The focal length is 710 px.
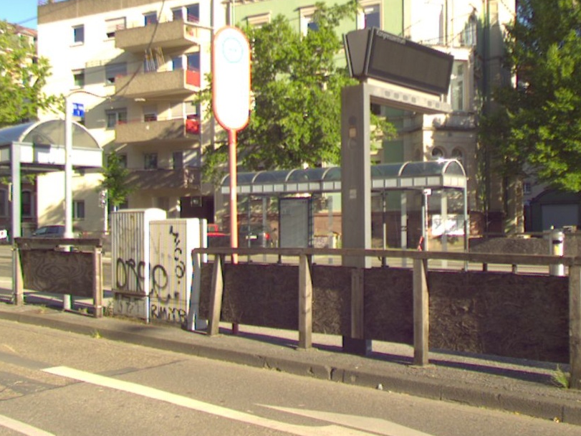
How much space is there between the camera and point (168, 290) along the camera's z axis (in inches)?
353

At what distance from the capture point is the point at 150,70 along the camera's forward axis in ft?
147

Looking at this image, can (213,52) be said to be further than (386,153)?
No

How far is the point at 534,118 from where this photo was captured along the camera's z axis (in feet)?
98.4

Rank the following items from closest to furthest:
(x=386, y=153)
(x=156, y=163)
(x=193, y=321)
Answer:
(x=193, y=321) < (x=386, y=153) < (x=156, y=163)

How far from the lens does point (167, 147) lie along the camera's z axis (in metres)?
42.7

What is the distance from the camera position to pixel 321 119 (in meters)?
29.8

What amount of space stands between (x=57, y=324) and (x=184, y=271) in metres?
2.13

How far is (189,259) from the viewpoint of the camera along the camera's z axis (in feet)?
28.8

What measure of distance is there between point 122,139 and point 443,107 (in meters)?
36.4

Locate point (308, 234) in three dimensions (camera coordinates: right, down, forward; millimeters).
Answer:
(578, 507, 22728)

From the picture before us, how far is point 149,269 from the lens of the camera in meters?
9.28

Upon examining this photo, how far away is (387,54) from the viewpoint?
24.3ft

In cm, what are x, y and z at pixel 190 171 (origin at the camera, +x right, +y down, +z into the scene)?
(-565, -255, 4092)

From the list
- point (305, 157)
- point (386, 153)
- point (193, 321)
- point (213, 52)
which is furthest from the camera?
point (386, 153)

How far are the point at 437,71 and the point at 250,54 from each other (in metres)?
2.24

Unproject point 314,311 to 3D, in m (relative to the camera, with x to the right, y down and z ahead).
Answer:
(0.25, 0.93, 7.34)

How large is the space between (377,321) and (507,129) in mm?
27988

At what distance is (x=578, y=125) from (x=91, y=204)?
29.9 metres

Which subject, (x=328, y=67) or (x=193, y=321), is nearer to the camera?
(x=193, y=321)

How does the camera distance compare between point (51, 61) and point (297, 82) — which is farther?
point (51, 61)

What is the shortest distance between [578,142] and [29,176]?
22000mm

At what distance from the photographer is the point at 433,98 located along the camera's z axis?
8116 millimetres
